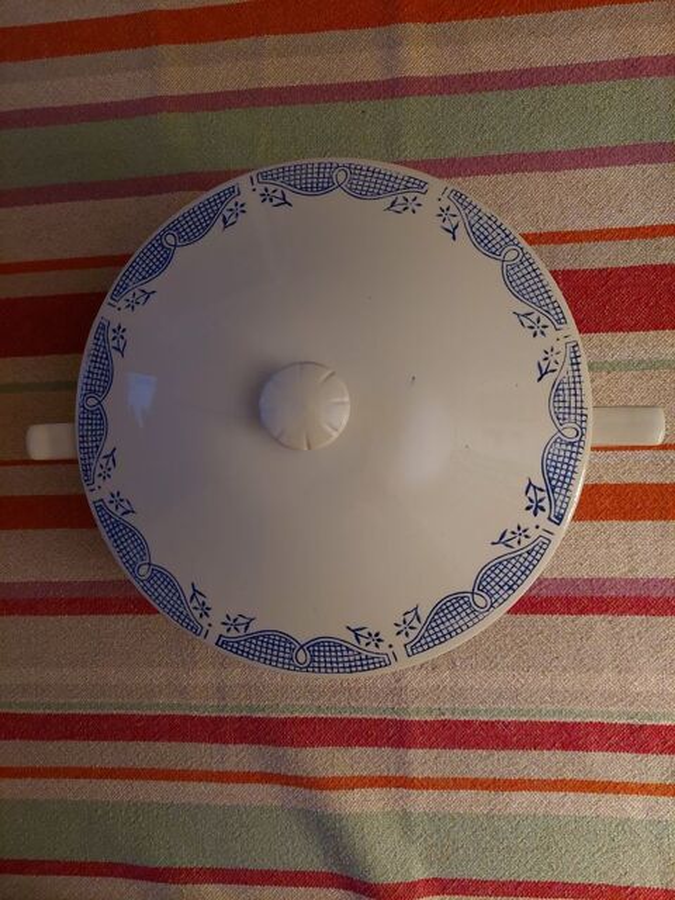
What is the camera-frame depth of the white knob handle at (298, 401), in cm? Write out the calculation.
Opposite edges: (258, 406), (350, 406)
True size across the view ≈ 3.5 cm
Size in the image = 350 - 258 = 92 px
Focal length ≈ 650 px
Distance from the camera = focal length * true size / size in the image = 650 * 3.5 / 92 = 24.7 cm
